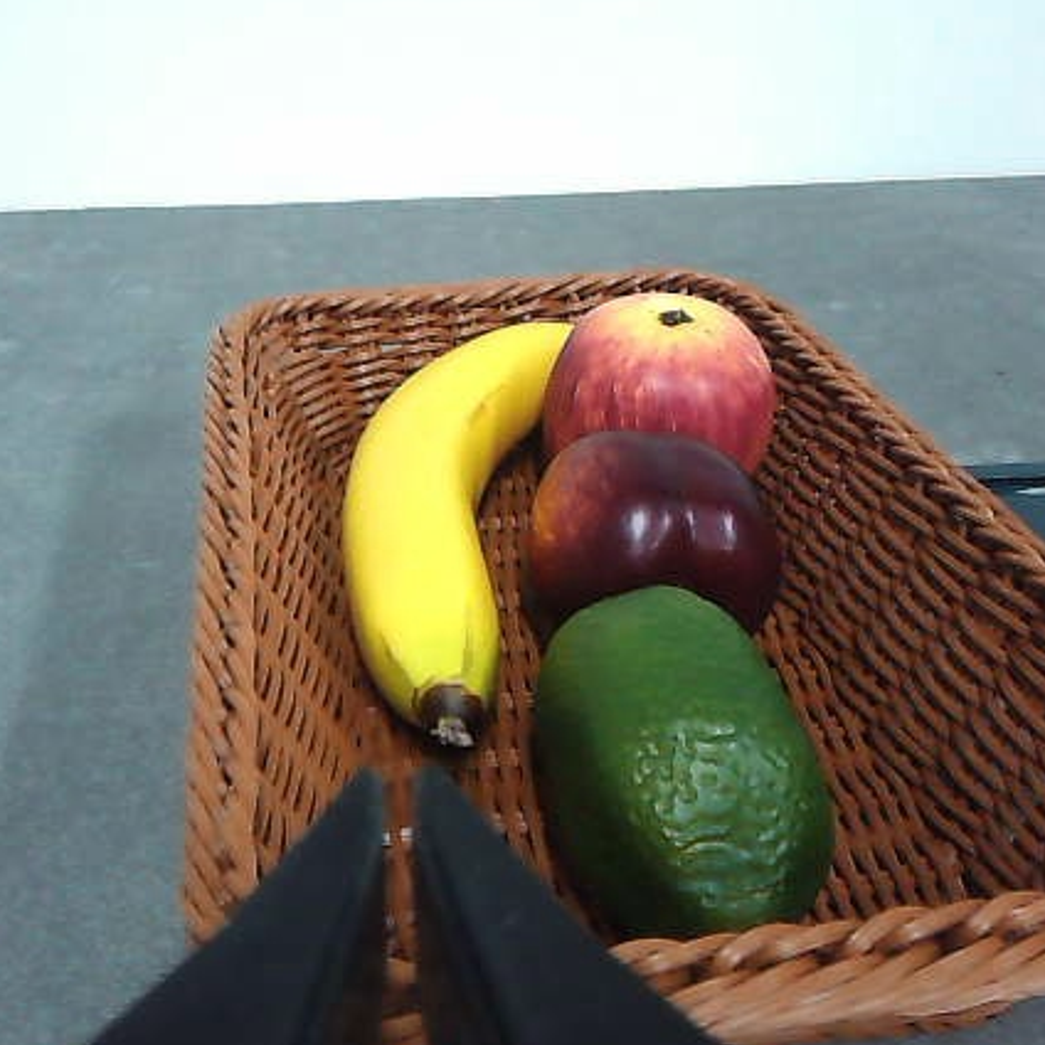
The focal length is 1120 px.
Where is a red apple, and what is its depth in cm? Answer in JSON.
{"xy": [661, 378], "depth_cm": 32.2}
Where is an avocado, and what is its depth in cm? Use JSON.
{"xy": [681, 762], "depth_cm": 20.9}
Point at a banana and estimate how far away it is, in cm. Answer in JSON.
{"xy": [432, 531], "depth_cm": 29.2}
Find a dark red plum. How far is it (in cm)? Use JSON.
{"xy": [656, 518], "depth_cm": 27.5}
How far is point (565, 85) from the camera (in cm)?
70.5
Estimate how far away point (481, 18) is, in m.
0.678
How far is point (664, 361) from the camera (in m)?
0.324
